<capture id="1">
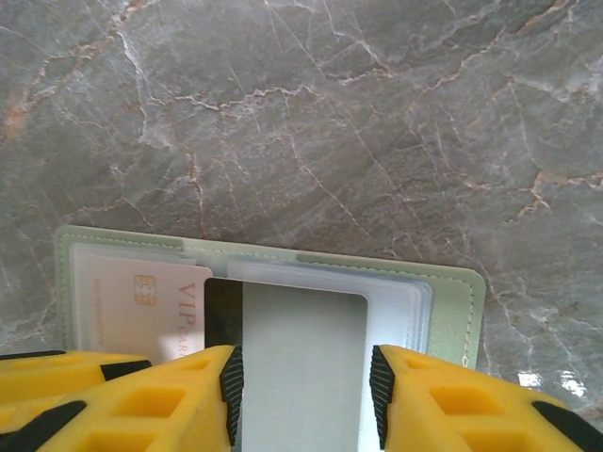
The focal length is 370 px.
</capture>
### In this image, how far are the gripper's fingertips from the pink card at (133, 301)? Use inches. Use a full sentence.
The pink card at (133, 301) sits 3.2 inches from the gripper's fingertips.

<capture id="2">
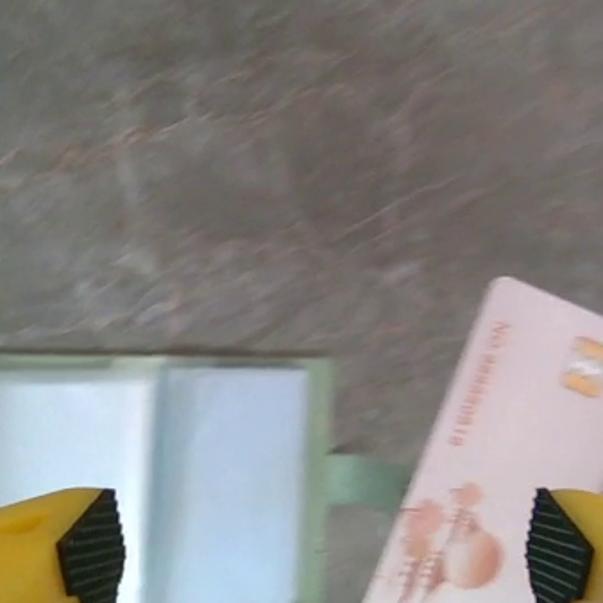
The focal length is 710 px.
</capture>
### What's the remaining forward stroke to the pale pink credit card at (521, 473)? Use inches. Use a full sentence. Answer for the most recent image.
Measured along the approach axis, the fingertips are short of the pale pink credit card at (521, 473) by 1.7 inches.

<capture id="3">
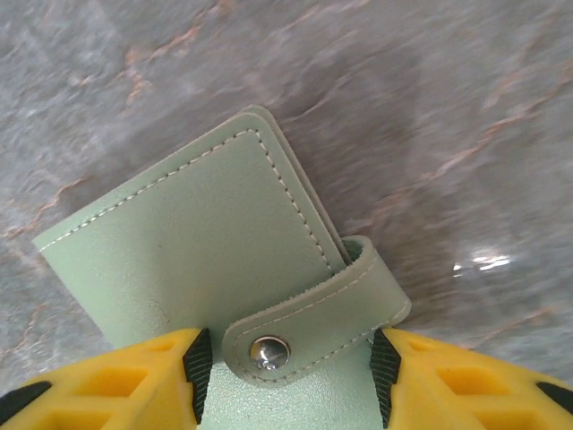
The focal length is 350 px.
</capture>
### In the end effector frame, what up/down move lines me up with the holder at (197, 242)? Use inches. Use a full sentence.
The gripper's vertical error to the holder at (197, 242), expressed in its own frame, is 1.1 inches up.

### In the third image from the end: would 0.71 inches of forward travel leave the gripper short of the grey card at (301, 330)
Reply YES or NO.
YES

